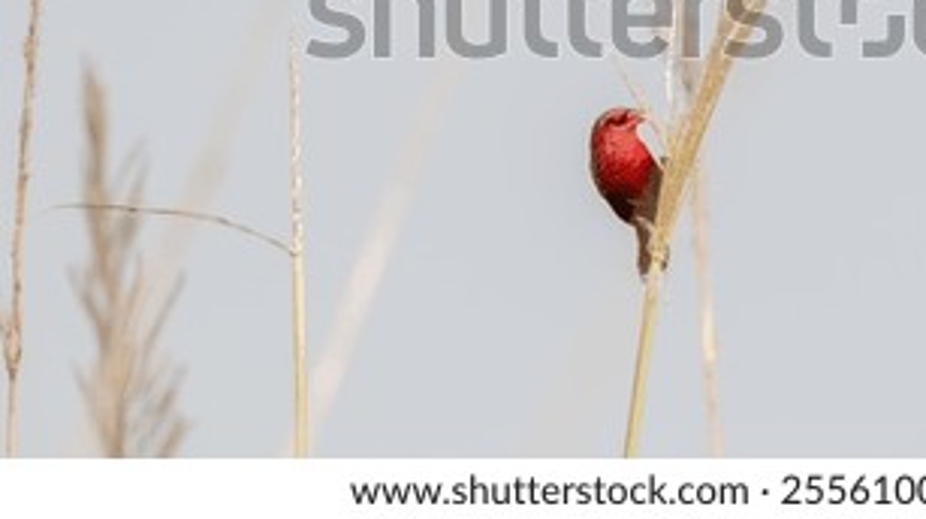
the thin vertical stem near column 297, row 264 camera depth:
5.1 feet
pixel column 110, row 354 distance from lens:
5.2 feet
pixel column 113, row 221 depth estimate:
5.3 feet
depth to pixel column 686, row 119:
4.9 feet
